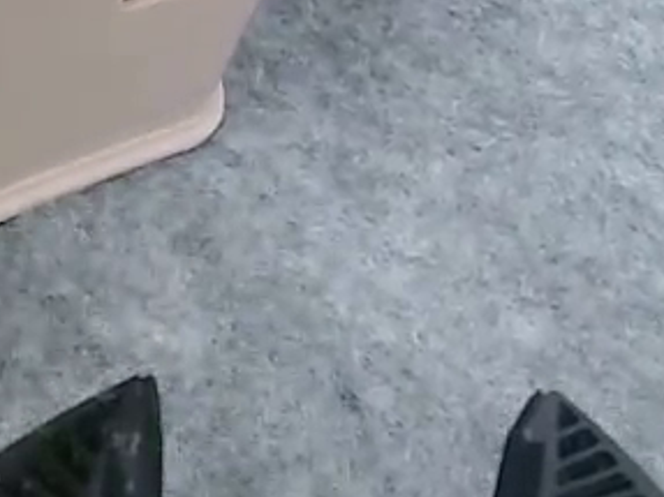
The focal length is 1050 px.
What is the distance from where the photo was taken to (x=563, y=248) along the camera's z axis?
24.6 centimetres

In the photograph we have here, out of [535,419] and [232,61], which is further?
[232,61]

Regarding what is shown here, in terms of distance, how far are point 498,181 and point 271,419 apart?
0.083 m

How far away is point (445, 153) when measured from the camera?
249 mm

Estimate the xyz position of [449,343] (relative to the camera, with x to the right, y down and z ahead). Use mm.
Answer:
(24, 20, 225)

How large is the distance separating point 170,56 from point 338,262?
5.8 centimetres

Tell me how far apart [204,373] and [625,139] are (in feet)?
0.417

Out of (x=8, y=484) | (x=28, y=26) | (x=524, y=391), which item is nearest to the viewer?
(x=8, y=484)

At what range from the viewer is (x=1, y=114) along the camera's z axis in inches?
7.14

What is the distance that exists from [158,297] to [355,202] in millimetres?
51

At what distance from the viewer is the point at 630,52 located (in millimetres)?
286

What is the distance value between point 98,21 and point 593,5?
161 mm

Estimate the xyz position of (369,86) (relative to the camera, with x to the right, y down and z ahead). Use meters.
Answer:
(0.009, -0.039, 0.251)

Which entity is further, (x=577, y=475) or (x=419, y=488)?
(x=419, y=488)

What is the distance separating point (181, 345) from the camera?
206mm

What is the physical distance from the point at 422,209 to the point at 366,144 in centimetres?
2.0

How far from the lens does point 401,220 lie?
0.774 feet

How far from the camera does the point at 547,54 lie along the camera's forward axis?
275 mm

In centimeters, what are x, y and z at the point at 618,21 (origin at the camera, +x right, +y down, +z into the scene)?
(7.6, -6.1, 29.1)

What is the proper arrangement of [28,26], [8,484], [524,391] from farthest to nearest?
[524,391] > [28,26] > [8,484]

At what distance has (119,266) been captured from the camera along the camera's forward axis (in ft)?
0.686

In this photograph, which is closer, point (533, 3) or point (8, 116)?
point (8, 116)

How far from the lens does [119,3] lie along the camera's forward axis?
176mm
